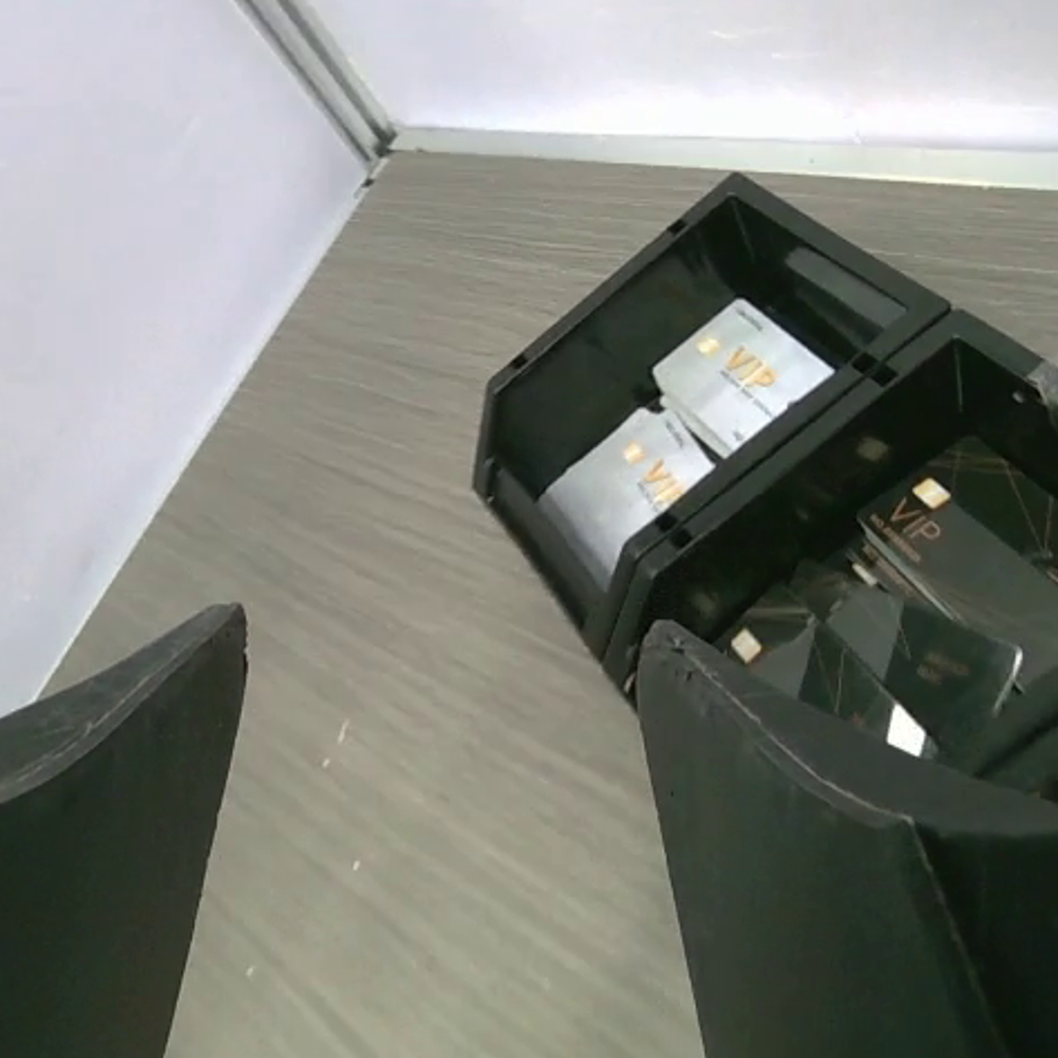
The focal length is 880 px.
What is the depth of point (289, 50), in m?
0.625
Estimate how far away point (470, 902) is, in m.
0.373
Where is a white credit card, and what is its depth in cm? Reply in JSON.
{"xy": [741, 372], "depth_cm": 39.2}
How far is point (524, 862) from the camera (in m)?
0.369
